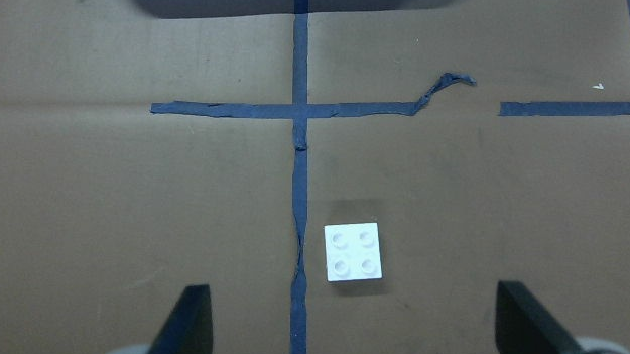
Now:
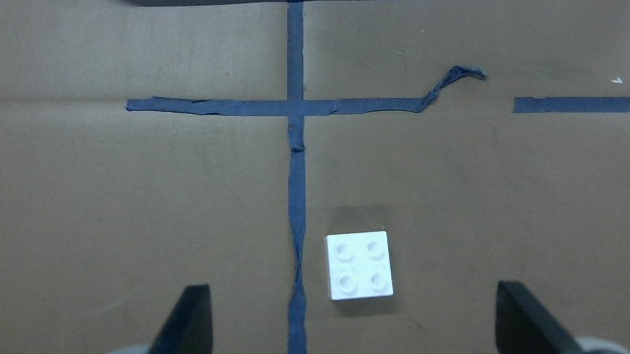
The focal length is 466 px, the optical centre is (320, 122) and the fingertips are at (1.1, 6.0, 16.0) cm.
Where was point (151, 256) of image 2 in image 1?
[173, 241]
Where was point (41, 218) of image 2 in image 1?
[79, 207]
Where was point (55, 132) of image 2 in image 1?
[90, 132]
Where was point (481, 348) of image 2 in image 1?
[462, 326]
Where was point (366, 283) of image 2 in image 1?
[358, 268]
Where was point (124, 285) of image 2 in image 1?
[151, 265]
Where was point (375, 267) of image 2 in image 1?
[366, 254]
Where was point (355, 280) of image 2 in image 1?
[348, 265]
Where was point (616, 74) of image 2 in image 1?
[598, 80]
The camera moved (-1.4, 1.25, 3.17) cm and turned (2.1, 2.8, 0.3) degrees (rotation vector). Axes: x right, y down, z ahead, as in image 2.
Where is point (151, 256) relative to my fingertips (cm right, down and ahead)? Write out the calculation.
Same point in image 1: (173, 241)
Lens distortion: small
Without the rotation = (173, 241) rotated by (-2.1, -2.8, -0.3) degrees = (147, 262)
Parallax in y = 262 - 256 = 6 px, too small to triangulate
Estimated depth ≈ 25.6 cm
Right of the camera = (x - centre x) × depth / focal length = (151 - 320) × 25.6 / 466 = -9.3 cm
Down from the camera = (y - centre y) × depth / focal length = (256 - 122) × 25.6 / 466 = 7.4 cm
Offset = (right, down, depth) - fingertips = (-9.3, 7.4, 25.6) - (1.1, 6.0, 16.0) = (-10.4, 1.4, 9.6) cm
Would closing now pinch that exact spot? no
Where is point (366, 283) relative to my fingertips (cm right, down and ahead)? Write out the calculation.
Same point in image 1: (358, 268)
Lens distortion: small
Without the rotation = (358, 268) rotated by (-2.1, -2.8, -0.3) degrees = (336, 286)
Parallax in x = 336 - 366 = -30 px
Pixels from centre = 336 - 320 = 16 px
Depth = (focal length × move right - pixels from centre × move ahead) / parallax = (466 × (-1.4) - 16 × 3.17) / (-30) = (-652.4 - 50.72) / (-30) = -703.12 / (-30) = 23.4 cm
Right of the camera = (x - centre x) × depth / focal length = (366 - 320) × 23.4 / 466 = 2.3 cm
Down from the camera = (y - centre y) × depth / focal length = (283 - 122) × 23.4 / 466 = 8.1 cm
Offset = (right, down, depth) - fingertips = (2.3, 8.1, 23.4) - (1.1, 6.0, 16.0) = (1.2, 2.1, 7.4) cm
Would closing now pinch that exact spot? no
